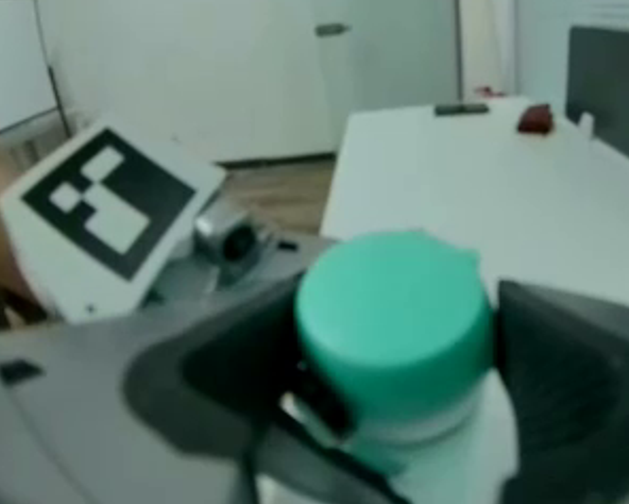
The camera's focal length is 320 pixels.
Figure out the depth difference between the spot at column 275, row 22 and the closer lid at column 394, row 315
I need it in m. Roughly is fine. Leave out the unit.
=> 1.8
Figure out the depth difference between the spot at column 185, row 28 and the closer spot at column 145, row 177
I need it in m. Roughly is fine. Leave out the unit.
=> 1.8
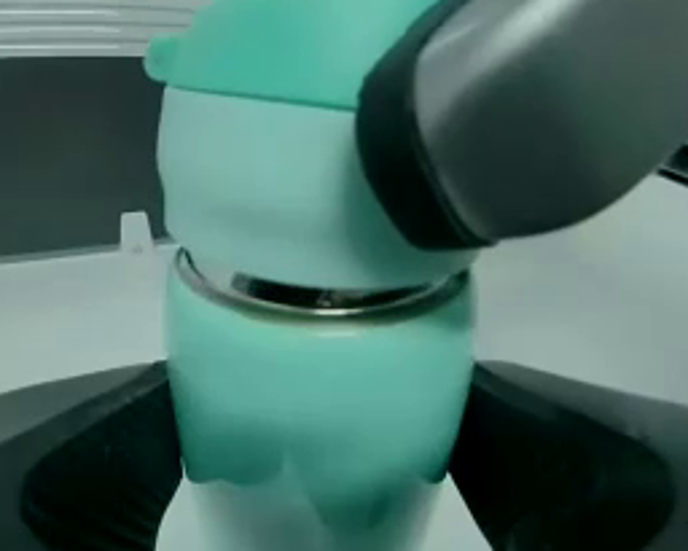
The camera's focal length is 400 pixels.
Figure out the depth difference between the spot at column 114, row 302 and the closer spot at column 154, row 385
I need it in m. Roughly is fine. Leave out the unit.
=> 0.3
